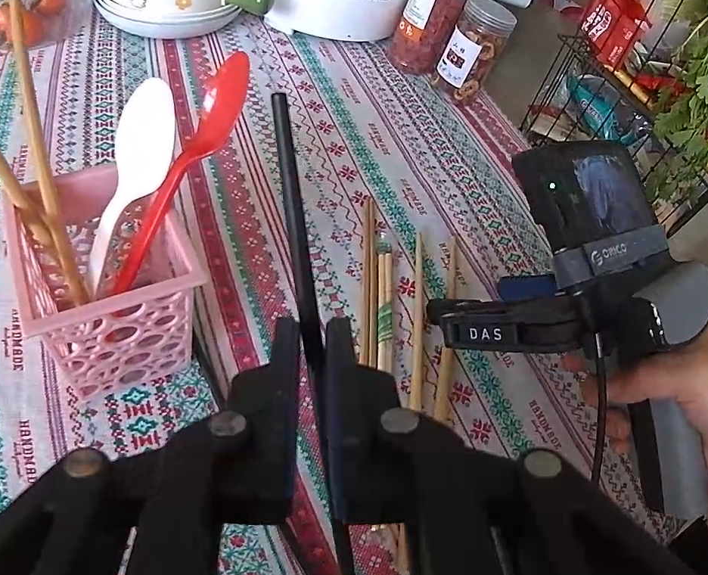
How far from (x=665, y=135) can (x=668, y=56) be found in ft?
0.417

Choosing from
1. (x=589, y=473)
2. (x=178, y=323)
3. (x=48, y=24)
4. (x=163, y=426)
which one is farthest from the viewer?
(x=48, y=24)

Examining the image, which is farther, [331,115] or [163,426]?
[331,115]

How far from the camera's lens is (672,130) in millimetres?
378

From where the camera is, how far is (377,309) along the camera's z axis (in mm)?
309

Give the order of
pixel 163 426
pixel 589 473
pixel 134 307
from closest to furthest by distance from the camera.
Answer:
pixel 134 307, pixel 163 426, pixel 589 473

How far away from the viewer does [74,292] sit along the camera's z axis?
0.191 meters

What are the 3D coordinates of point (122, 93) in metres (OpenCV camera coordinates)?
(-0.197, -0.161, 0.336)

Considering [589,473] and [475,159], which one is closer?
[589,473]

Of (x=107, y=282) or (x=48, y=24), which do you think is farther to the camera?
(x=48, y=24)

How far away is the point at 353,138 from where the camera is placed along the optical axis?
398 mm

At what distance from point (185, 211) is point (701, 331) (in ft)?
1.046

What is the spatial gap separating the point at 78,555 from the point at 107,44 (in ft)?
1.520

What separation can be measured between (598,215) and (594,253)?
23 mm

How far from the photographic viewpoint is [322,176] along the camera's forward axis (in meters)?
0.363

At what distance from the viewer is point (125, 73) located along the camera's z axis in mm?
350

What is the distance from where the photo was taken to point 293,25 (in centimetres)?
44.6

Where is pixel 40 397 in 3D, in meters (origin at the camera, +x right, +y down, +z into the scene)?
(-0.167, 0.067, 0.207)

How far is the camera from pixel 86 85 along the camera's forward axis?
0.329m

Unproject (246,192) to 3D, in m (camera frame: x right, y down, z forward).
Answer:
(-0.078, -0.069, 0.330)

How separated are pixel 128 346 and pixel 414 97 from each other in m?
0.396

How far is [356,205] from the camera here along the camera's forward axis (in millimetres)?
358

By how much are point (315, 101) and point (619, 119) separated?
1.313ft
